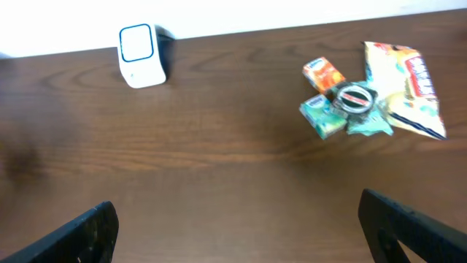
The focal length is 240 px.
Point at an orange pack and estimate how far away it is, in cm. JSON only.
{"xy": [323, 76], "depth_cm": 48.4}
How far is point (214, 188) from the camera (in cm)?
43.0
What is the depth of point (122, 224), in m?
0.416
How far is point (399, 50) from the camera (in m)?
0.439
